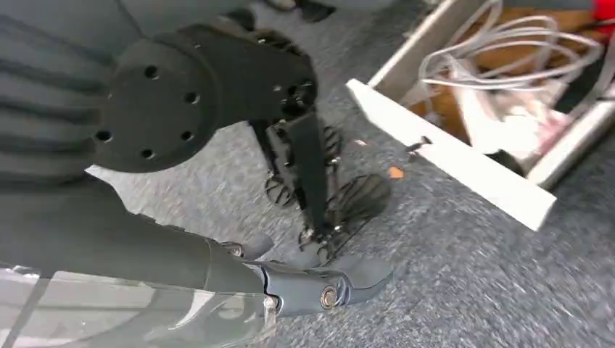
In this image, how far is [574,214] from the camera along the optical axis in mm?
482

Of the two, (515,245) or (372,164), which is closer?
(515,245)

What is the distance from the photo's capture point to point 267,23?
1.063 meters

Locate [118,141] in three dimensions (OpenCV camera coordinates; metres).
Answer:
(-0.130, -0.024, 0.215)

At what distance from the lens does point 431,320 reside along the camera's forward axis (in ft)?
1.695

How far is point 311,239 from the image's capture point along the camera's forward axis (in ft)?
2.147

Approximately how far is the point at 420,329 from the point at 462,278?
0.110 meters

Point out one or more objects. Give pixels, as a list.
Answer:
- white cable tray (464,160)

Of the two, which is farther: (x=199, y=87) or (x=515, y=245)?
(x=515, y=245)

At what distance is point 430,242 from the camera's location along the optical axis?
56.2 cm

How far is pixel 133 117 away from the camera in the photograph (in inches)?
8.32

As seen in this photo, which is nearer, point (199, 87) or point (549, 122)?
point (199, 87)

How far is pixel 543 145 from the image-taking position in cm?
43.7

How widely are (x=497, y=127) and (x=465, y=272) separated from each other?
0.807 feet

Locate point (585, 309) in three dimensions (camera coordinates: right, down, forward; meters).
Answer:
(0.389, 0.186, 0.436)

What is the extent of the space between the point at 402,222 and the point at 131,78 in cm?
51.9

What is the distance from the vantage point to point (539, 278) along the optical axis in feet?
1.547

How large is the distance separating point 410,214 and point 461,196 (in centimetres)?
9.5
